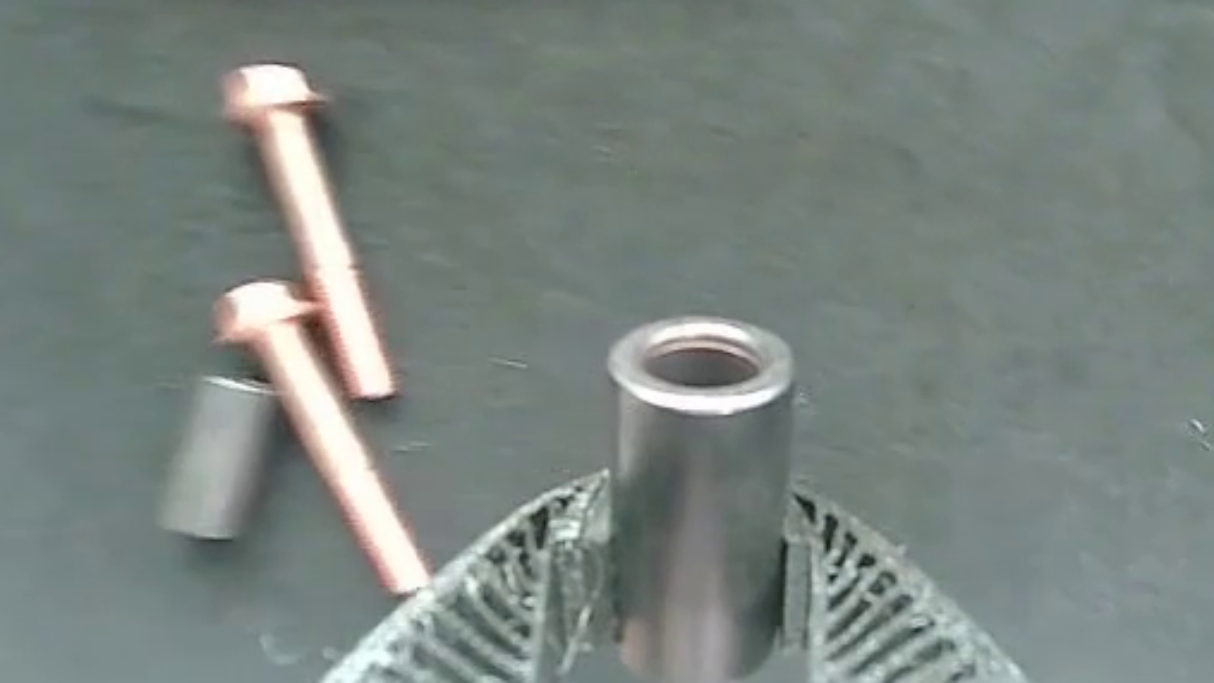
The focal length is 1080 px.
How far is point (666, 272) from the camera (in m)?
0.261
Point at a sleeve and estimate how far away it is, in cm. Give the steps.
Location: (702, 432)
Endpoints: (614, 504), (786, 504)
Size in the image = 786 − 614 = 172 px
Physical size ≈ 1.9 cm
Depth = focal length × physical size ÷ size in the image = 1080 × 1.9 ÷ 172 = 11.9 cm
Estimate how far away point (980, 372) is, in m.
0.257
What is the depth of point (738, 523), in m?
0.115
